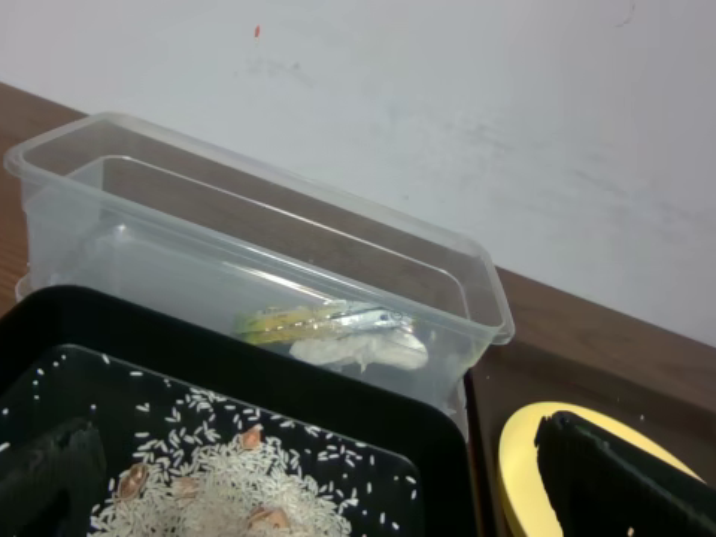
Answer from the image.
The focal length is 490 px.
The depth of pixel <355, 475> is 28.6 cm.
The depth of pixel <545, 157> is 56.5 cm.
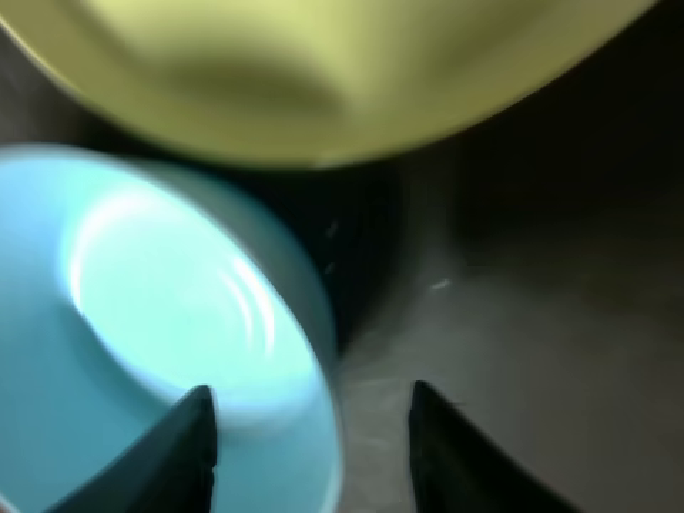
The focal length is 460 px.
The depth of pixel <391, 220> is 12.6 cm.
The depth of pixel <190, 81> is 11.8 cm.
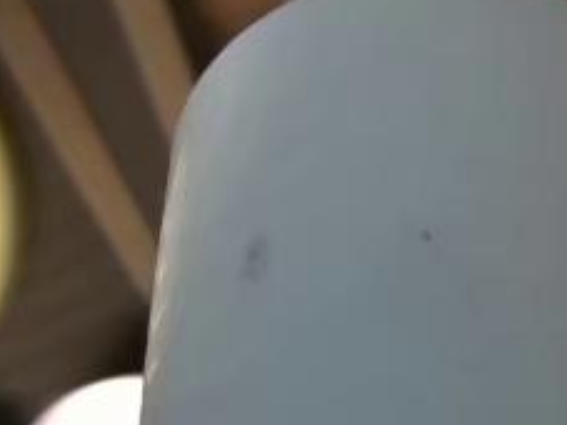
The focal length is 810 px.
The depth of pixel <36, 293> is 40.9 cm.
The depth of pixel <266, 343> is 7.4 cm.
